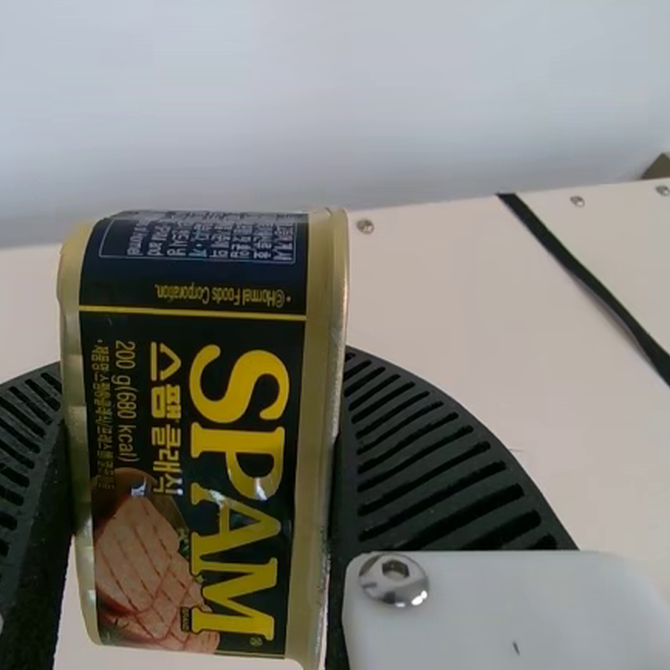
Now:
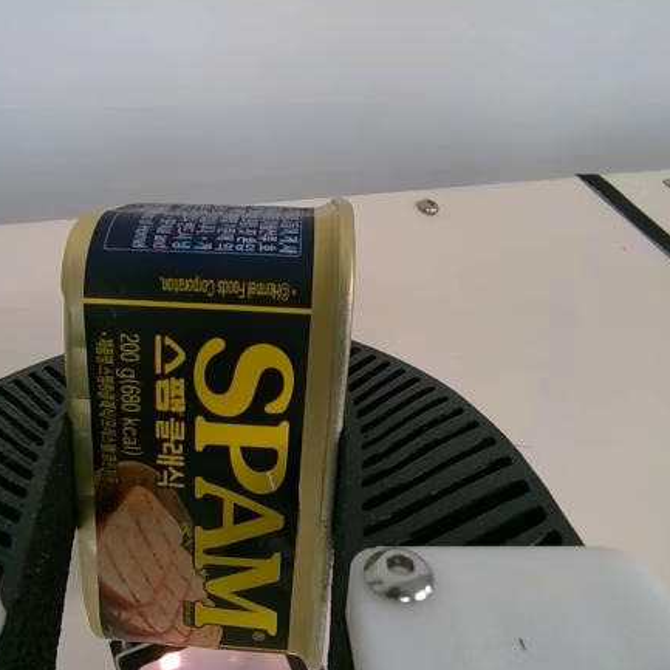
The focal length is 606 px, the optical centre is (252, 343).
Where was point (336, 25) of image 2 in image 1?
[293, 84]
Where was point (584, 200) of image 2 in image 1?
[501, 218]
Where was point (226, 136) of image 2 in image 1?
[205, 169]
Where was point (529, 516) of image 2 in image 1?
on the gripper
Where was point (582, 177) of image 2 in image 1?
[500, 196]
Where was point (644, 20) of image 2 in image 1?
[555, 67]
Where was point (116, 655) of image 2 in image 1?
hidden
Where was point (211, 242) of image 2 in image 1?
moved
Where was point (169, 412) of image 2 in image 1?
moved
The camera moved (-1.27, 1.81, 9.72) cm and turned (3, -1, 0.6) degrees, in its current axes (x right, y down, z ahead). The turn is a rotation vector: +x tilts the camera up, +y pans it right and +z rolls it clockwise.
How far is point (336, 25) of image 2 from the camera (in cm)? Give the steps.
In image 1: (293, 84)
Lens distortion: small
Corrected for the turn = (293, 84) rotated by (-3, 1, -0.6) degrees = (300, 120)
Shift in y = 120 - 25 = 95 px
Pixels from centre = 120 - 343 = -223 px
Depth = (focal length × move down - pixels from centre × move ahead) / shift = (606 × 1.81 - (-223) × 9.72) / 95 = (1096.86 - (-2167.56)) / 95 = 3264.42 / 95 = 34.4 cm
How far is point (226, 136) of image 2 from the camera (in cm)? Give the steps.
In image 1: (205, 169)
Lens distortion: small
Corrected for the turn = (205, 169) rotated by (-3, 1, -0.6) degrees = (215, 203)
Shift in y = 203 - 136 = 67 px
Pixels from centre = 203 - 343 = -140 px
Depth = (focal length × move down - pixels from centre × move ahead) / shift = (606 × 1.81 - (-140) × 9.72) / 67 = (1096.86 - (-1360.8)) / 67 = 2457.66 / 67 = 36.7 cm
